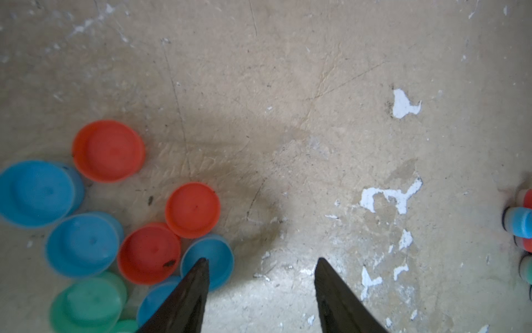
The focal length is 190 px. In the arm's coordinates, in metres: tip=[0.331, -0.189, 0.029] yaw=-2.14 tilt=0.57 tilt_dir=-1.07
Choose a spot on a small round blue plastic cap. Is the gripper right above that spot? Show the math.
Small round blue plastic cap: pixel (84, 242)
Spot straight below the gripper: (255, 255)
Gap right in the picture ≈ -0.081 m
Gap up in the picture ≈ 0.018 m
Picture right, in the arm's axes = (cos(yaw), sin(yaw)) = (cos(-2.14), sin(-2.14)) = (-0.539, -0.842)
Picture up, in the arm's axes = (-sin(yaw), cos(yaw)) = (0.842, -0.539)
Move = gap right × picture right + gap up × picture up = -0.081 × (-0.539, -0.842) + 0.018 × (0.842, -0.539) = (0.059, 0.058) m
Goal = tip + move = (0.331, -0.189) + (0.059, 0.058) = (0.390, -0.131) m
Length of the move = √(0.059² + 0.058²) = 0.083 m
Lined up (within 0.02 m)? 0.083 ≥ 0.02, so no
